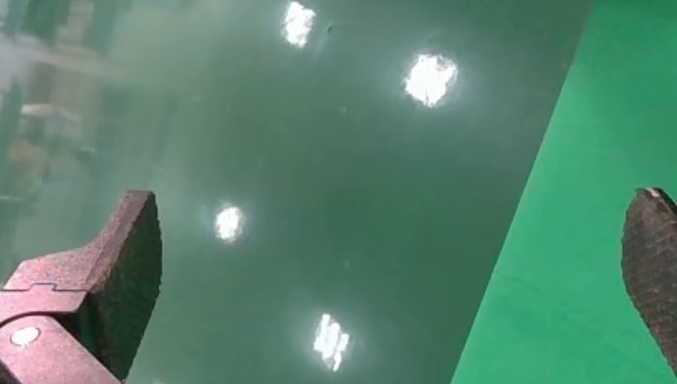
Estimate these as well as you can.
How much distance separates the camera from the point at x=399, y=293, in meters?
I'd say 1.675 m.
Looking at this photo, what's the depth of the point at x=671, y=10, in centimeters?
33.8 cm from the camera.
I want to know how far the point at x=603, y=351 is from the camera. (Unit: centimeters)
Depth: 35.1 cm.
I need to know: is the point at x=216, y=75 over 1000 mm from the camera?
yes
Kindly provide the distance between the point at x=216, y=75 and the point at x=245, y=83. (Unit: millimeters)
Around 197 mm.
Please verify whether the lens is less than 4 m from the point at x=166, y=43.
yes
